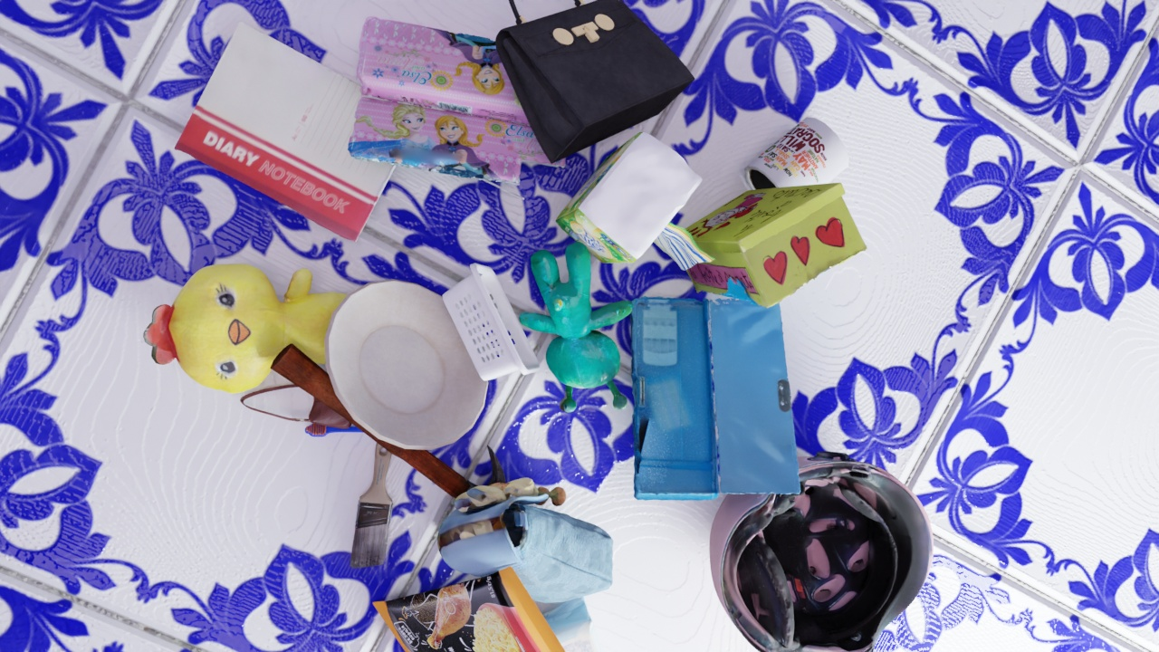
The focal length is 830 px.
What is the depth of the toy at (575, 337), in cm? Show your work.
Edges: (576, 241), (567, 412)
True size ≈ 18.9 cm
Size in pixels = sqrt((576 - 567)^2 + (412 - 241)^2) = 171 px
Depth = focal length * true size / size in pixels = 830 * 18.9 / 171 = 91.7 cm
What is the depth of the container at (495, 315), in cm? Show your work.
Edges: (472, 263), (524, 374)
True size ≈ 13.2 cm
Size in pixels = sqrt((524 - 472)^2 + (374 - 263)^2) = 123 px
Depth = focal length * true size / size in pixels = 830 * 13.2 / 123 = 89.1 cm
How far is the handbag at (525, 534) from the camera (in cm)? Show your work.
Edges: (444, 519), (611, 584)
True size ≈ 19.5 cm
Size in pixels = sqrt((611 - 444)^2 + (584 - 519)^2) = 179 px
Depth = focal length * true size / size in pixels = 830 * 19.5 / 179 = 90.4 cm
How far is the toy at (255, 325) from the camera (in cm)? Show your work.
Edges: (144, 333), (324, 350)
True size ≈ 18.8 cm
Size in pixels = sqrt((324 - 144)^2 + (350 - 333)^2) = 181 px
Depth = focal length * true size / size in pixels = 830 * 18.8 / 181 = 86.2 cm
